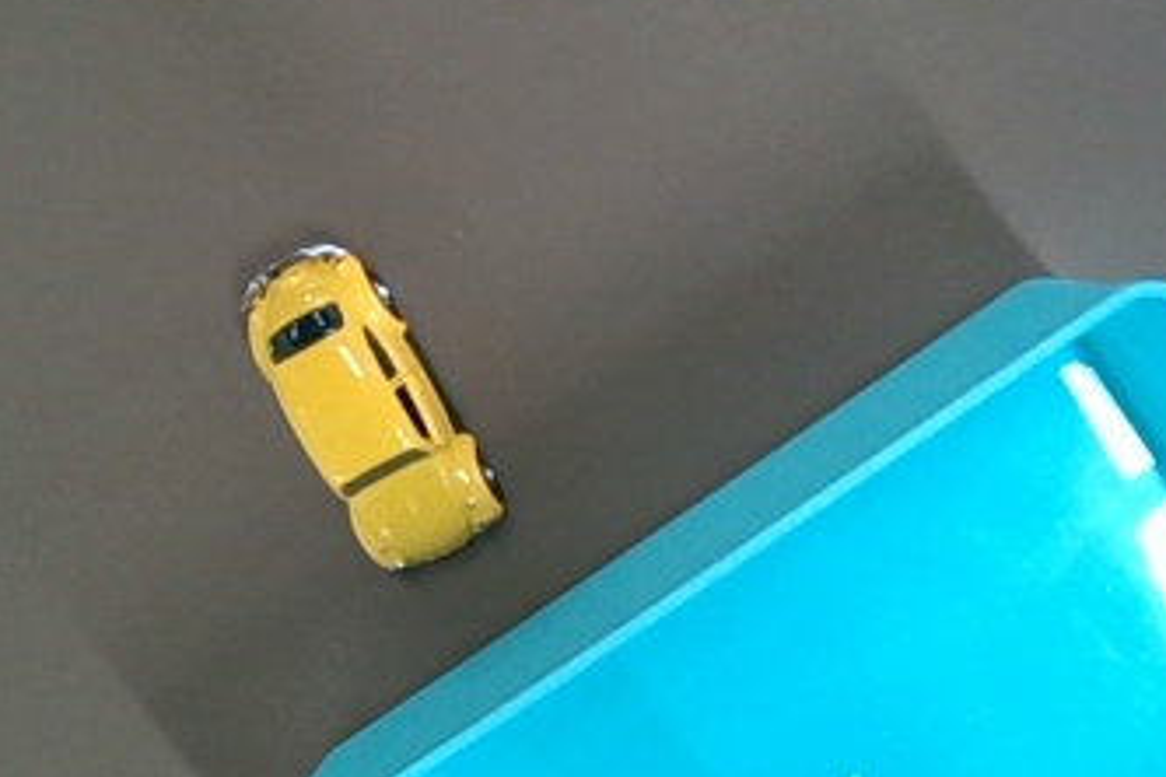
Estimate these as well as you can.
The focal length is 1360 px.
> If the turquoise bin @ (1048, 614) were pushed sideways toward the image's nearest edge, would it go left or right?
right
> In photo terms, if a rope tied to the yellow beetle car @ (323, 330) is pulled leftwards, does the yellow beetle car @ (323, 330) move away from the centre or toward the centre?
away from the centre
